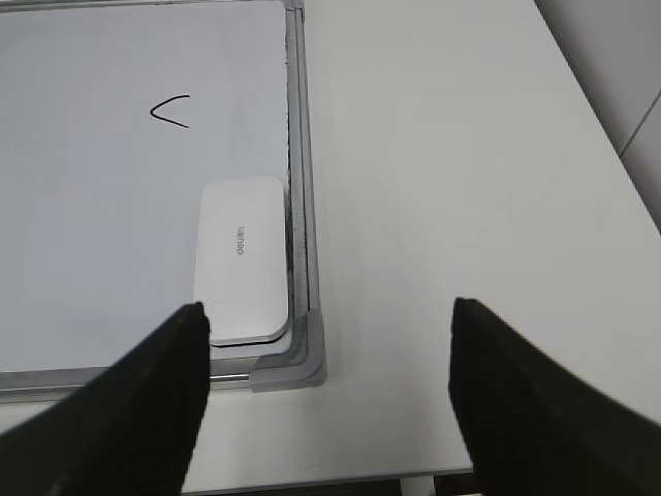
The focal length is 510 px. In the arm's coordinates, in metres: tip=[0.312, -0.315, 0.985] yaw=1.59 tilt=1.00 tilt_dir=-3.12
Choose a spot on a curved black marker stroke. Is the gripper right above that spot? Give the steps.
Curved black marker stroke: pixel (152, 113)
Where the gripper would land: (323, 469)
Offset right in the picture ≈ -0.154 m
Offset up in the picture ≈ 0.305 m
Picture right, in the arm's axes = (cos(yaw), sin(yaw)) = (cos(1.59), sin(1.59)) = (-0.019, 1.000)
Picture up, in the arm's axes = (-sin(yaw), cos(yaw)) = (-1.000, -0.019)
Move = offset right × picture right + offset up × picture up = -0.154 × (-0.019, 1.000) + 0.305 × (-1.000, -0.019) = (-0.302, -0.160) m
Goal = tip + move = (0.312, -0.315) + (-0.302, -0.160) = (0.010, -0.475) m
Length of the move = √((-0.302)² + (-0.160)²) = 0.342 m
Lined up (within 0.02 m)? 0.342 ≥ 0.02, so no
